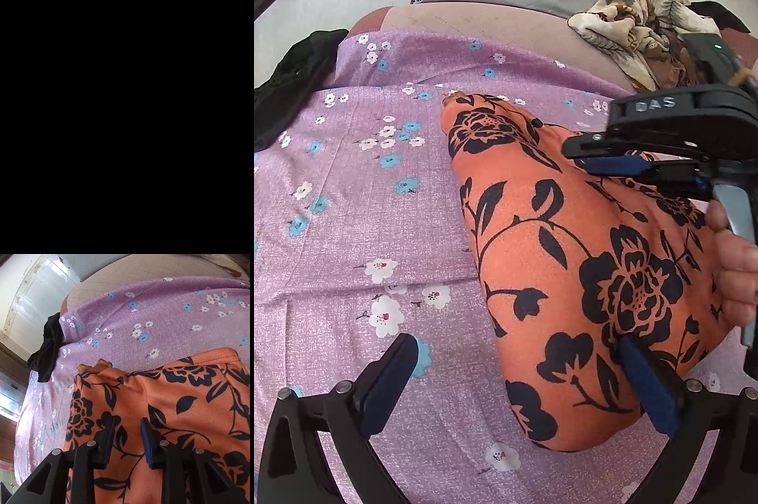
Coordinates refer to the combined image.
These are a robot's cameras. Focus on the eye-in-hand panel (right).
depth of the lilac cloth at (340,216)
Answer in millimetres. 164 millimeters
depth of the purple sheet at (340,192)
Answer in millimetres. 179 millimeters
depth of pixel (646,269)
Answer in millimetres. 114 millimeters
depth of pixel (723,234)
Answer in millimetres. 88 millimeters
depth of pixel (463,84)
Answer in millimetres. 335 millimeters
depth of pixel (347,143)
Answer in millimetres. 223 millimeters
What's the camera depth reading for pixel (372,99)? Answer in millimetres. 282 millimeters
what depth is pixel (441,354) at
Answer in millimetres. 125 millimeters
